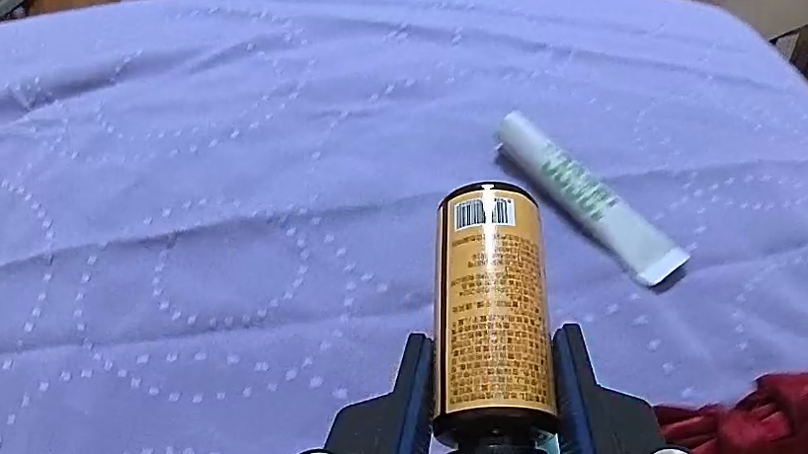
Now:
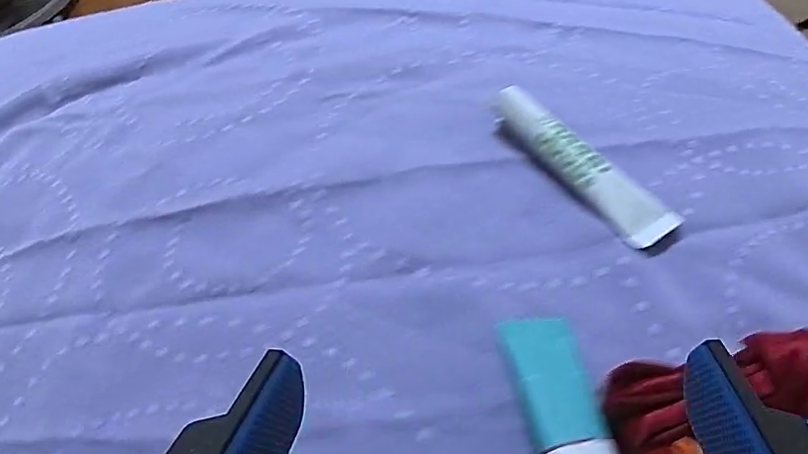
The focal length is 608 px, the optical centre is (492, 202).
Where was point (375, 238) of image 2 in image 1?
[379, 270]
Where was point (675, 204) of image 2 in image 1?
[680, 239]
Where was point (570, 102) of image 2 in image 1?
[569, 129]
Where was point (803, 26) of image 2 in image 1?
[778, 50]
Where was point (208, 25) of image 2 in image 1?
[188, 29]
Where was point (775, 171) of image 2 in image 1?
[773, 205]
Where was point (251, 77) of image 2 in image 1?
[236, 89]
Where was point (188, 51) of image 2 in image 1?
[167, 57]
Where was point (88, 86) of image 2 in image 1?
[61, 90]
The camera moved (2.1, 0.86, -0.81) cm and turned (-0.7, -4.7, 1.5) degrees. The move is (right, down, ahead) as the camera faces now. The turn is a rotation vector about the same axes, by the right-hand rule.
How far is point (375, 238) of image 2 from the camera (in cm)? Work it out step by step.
Same point in image 1: (379, 270)
Lens distortion: small
Corrected for the turn = (379, 270) rotated by (0.7, 4.7, -1.5) degrees = (432, 264)
Parallax in x = 432 - 375 = 57 px
Pixels from centre = 432 - 492 = -60 px
Depth = (focal length * move right - pixels from centre * move ahead) / parallax = (608 * 2.1 - (-60) * (-0.81)) / 57 = (1276.8 - 48.6) / 57 = 1228.2 / 57 = 21.5 cm
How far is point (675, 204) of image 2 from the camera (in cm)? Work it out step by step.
Same point in image 1: (680, 239)
Lens distortion: small
Corrected for the turn = (680, 239) rotated by (0.7, 4.7, -1.5) degrees = (737, 227)
Parallax in x = 737 - 675 = 62 px
Pixels from centre = 737 - 492 = 245 px
Depth = (focal length * move right - pixels from centre * move ahead) / parallax = (608 * 2.1 - 245 * (-0.81)) / 62 = (1276.8 - (-198.45)) / 62 = 1475.25 / 62 = 23.8 cm
